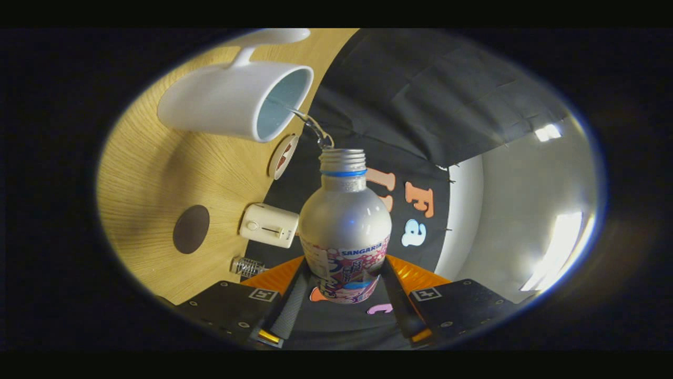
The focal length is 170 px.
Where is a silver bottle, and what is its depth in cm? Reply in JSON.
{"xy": [344, 216], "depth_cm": 9.7}
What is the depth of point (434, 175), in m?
1.105
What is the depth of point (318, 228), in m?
0.100
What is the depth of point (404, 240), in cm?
93.7
